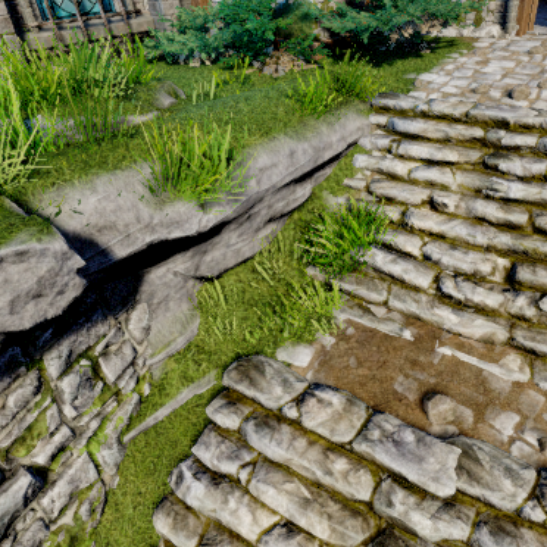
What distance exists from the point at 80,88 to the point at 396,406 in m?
5.10

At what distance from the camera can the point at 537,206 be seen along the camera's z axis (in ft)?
17.5

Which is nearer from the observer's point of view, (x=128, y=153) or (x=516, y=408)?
(x=516, y=408)

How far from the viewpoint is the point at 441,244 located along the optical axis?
5.59 meters

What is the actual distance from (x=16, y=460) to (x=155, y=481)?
1401mm

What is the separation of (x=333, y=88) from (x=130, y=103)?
2721 mm

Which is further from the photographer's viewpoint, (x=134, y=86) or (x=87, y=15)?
(x=87, y=15)

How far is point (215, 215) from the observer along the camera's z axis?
510cm

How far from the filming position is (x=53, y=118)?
4872 mm

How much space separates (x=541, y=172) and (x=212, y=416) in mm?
4816

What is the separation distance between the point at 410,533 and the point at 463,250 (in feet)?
10.1

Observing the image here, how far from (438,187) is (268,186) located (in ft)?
7.65

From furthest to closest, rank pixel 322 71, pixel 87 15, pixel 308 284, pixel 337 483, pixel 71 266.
pixel 87 15, pixel 322 71, pixel 308 284, pixel 337 483, pixel 71 266

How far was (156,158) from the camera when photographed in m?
5.01

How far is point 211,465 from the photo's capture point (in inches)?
197

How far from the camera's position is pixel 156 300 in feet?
18.7

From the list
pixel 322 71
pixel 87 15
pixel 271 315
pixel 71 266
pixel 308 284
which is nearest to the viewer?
pixel 71 266

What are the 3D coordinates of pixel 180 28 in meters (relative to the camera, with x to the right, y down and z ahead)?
(-1.67, -4.54, 8.77)

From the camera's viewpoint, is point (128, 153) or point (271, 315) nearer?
point (128, 153)

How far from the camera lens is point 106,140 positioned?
513 centimetres

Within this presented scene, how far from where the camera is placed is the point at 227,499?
4.80 m

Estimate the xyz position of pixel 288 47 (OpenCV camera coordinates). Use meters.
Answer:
(0.32, -4.17, 8.49)

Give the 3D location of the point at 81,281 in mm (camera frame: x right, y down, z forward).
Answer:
(-1365, 45, 3656)
